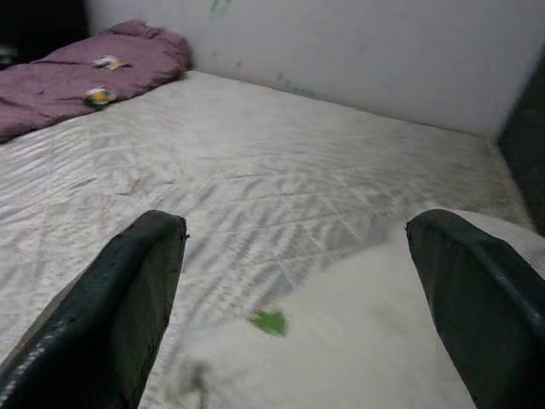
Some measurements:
Between the green scrap located at (270, 321) and the spot at pixel (57, 271), which is further from where the shot was taken?
A. the spot at pixel (57, 271)
B. the green scrap located at (270, 321)
A
I want the one farther from the camera, the spot at pixel (335, 321) or the spot at pixel (191, 56).
A. the spot at pixel (335, 321)
B. the spot at pixel (191, 56)
B
I'd like the distance from the camera to the spot at pixel (31, 147).
A. 1.414 m
B. 0.842 m
B
Measure the green scrap located at (270, 321) to the spot at pixel (335, 321), straight line.
A. 0.046 m
B. 0.068 m
B
how far behind the spot at pixel (249, 241), depth-wise, is the spot at pixel (304, 192)?
A. 0.382 m
B. 0.246 m
C. 0.159 m
C
Range to the spot at pixel (329, 367)?
A. 0.171 m
B. 0.316 m
B
Estimate how far the spot at pixel (329, 367) lies from the spot at pixel (191, 56) in the physical scene.
A. 1.464 m
B. 0.986 m
A
